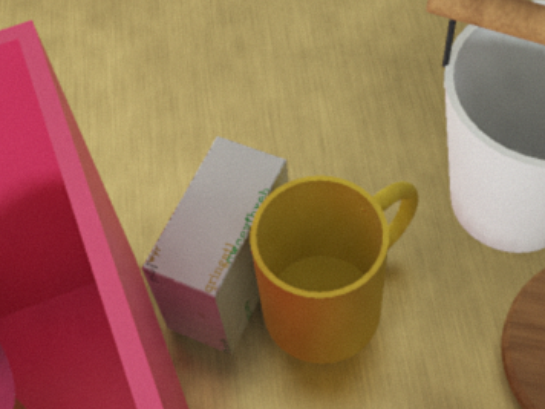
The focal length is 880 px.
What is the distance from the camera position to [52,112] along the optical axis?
13.37 inches

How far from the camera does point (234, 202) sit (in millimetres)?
473

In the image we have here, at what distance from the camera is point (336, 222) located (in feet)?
1.649

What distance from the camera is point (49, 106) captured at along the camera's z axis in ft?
1.119

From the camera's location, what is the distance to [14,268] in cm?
49.8

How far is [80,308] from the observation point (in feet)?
1.758

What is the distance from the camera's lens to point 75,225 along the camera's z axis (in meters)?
0.486

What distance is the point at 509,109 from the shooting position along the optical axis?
36.9 cm
